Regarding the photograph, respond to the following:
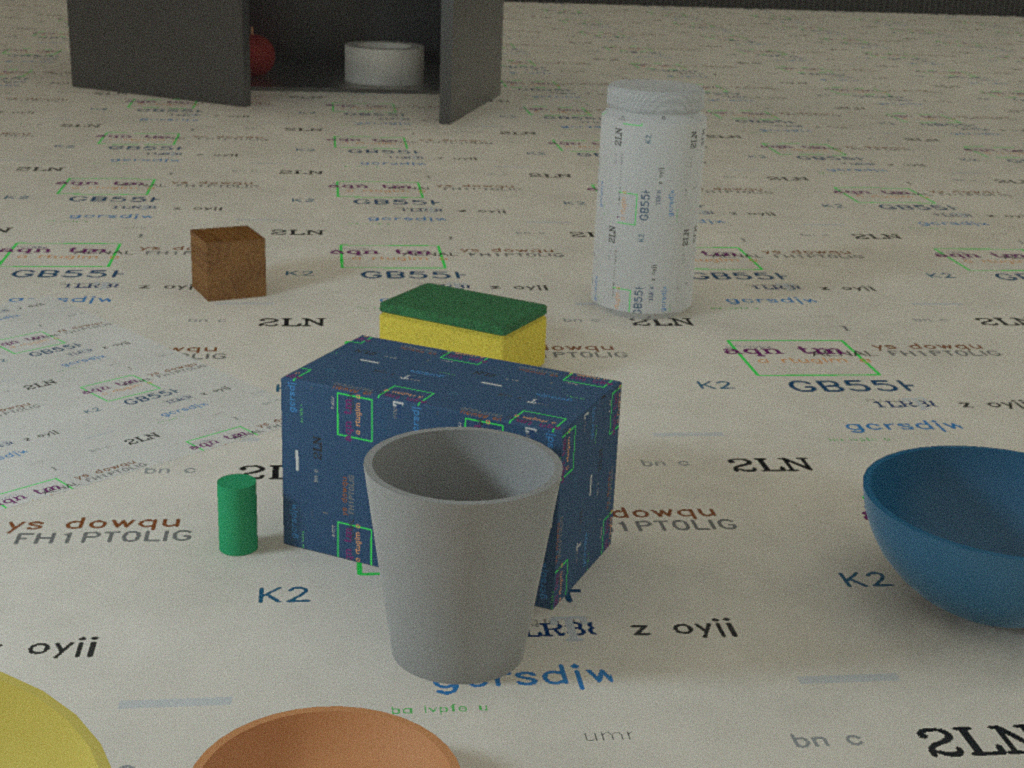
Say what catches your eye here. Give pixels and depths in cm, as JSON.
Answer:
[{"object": "cup", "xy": [460, 548], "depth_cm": 48.9}, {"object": "jar", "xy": [648, 198], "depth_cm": 92.7}]

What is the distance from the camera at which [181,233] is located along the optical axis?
113.6 cm

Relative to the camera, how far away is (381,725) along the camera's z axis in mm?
465

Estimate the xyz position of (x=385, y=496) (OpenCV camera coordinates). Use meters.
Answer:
(-0.044, 0.039, 0.493)

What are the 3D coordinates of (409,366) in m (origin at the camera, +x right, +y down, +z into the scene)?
(-0.044, -0.008, 0.611)

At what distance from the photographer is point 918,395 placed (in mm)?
836

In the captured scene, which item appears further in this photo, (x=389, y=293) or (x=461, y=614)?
(x=389, y=293)

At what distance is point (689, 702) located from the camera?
0.511 m

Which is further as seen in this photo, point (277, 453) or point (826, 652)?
point (277, 453)

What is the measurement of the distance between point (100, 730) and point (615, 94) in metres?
0.577

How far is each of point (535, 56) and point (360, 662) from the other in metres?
1.963

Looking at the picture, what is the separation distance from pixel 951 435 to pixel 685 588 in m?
0.254

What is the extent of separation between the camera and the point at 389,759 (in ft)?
1.504

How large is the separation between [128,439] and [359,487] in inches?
7.39

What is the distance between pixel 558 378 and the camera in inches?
23.77

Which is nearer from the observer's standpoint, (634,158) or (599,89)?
(634,158)

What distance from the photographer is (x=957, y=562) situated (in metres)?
0.540

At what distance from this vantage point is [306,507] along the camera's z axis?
0.607m
